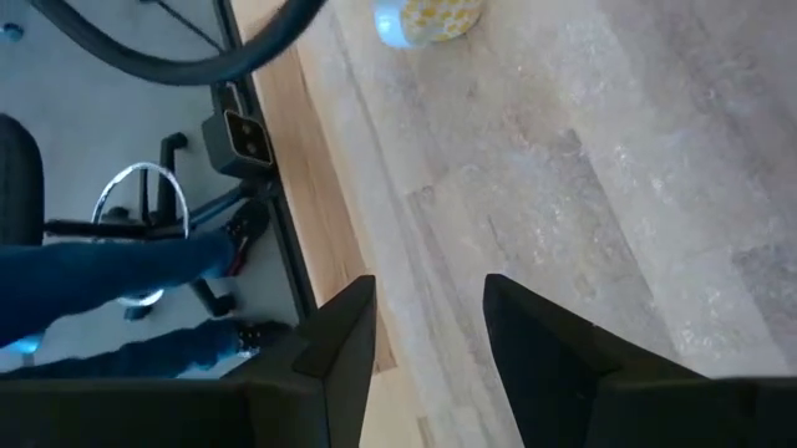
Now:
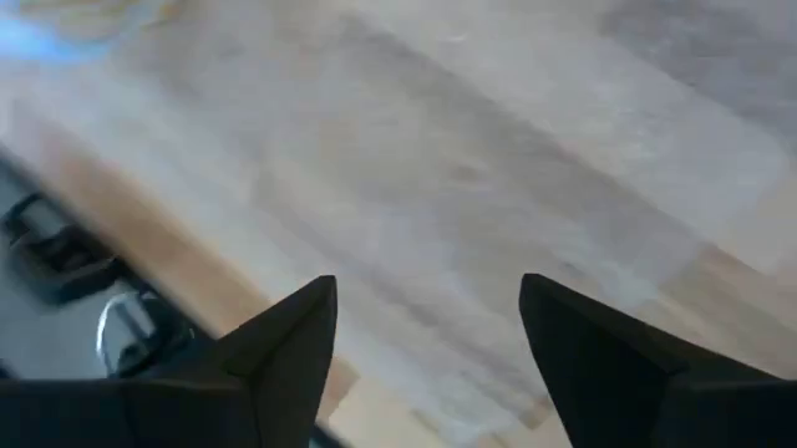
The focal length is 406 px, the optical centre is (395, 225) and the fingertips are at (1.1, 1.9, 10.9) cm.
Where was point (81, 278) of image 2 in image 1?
[246, 163]
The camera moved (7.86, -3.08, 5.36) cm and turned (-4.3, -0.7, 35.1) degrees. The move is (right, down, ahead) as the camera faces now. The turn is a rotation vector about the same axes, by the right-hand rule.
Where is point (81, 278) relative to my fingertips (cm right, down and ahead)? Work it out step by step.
In image 1: (246, 163)
Lens distortion: small
Without the rotation = (246, 163) rotated by (4.3, 0.7, -35.1) degrees = (233, 230)
Shift in x = 233 - 81 = 152 px
Pixels from centre = 233 - 395 = -162 px
Depth = (focal length * move right - pixels from centre * move ahead) / shift = (406 * 7.86 - (-162) * 5.36) / 152 = (3191.16 - (-868.32)) / 152 = 4059.48 / 152 = 26.7 cm
Right of the camera: about -20.9 cm
Down from the camera: about 3.5 cm
Offset = (right, down, depth) - fingertips = (-20.9, 3.5, 26.7) - (1.1, 1.9, 10.9) = (-22.0, 1.6, 15.8) cm
Between the fingers? no
